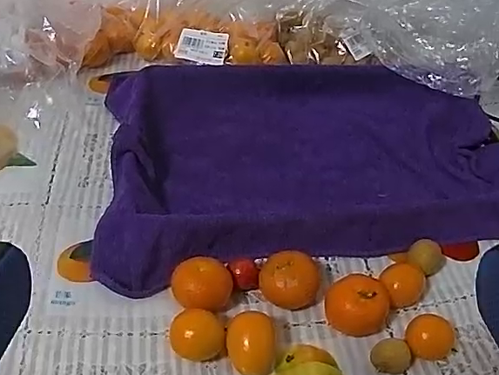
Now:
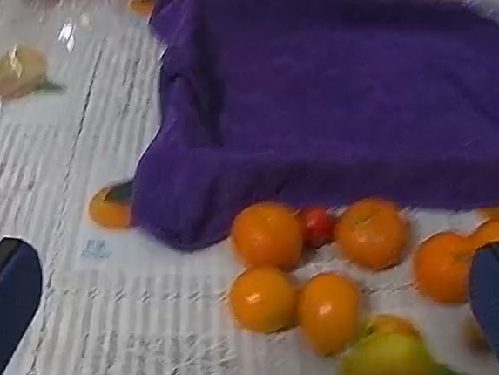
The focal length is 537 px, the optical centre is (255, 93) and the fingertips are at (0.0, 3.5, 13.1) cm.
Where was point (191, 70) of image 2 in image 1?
[139, 144]
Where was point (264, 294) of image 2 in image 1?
[198, 330]
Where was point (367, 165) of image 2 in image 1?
[287, 221]
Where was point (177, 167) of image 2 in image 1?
[127, 228]
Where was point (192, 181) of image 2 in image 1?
[140, 240]
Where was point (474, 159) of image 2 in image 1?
[385, 210]
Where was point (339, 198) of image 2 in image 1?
[263, 250]
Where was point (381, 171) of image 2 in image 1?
[299, 226]
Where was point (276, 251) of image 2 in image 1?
[208, 295]
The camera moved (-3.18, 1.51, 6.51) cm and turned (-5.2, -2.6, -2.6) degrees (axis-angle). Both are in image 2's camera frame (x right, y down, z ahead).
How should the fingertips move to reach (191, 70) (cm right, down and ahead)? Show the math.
Match in image 1: (139, 144)
Lens distortion: too large to triangulate
Estimated depth ≈ 36.1 cm
Right of the camera = (x − centre x) × depth ÷ focal length = (191 − 255) × 36.1 ÷ 537 = -4.3 cm
Down from the camera = (y − centre y) × depth ÷ focal length = (70 − 93) × 36.1 ÷ 537 = -1.5 cm
From the fingertips = (right, down, depth) − fingertips = (-4.3, -1.5, 36.1) − (0.0, 3.5, 13.1) = (-4.3, -5.0, 23.0) cm
Would the fingertips close on that exact spot? no
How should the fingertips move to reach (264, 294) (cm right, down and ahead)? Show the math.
Match in image 1: (198, 330)
Lens distortion: too large to triangulate
Estimated depth ≈ 25.1 cm
Right of the camera ≈ 0.4 cm
Down from the camera ≈ 9.9 cm
From the fingertips = (right, down, depth) − fingertips = (0.4, 9.9, 25.1) − (0.0, 3.5, 13.1) = (0.4, 6.4, 12.0) cm
Would the fingertips close on that exact spot? no
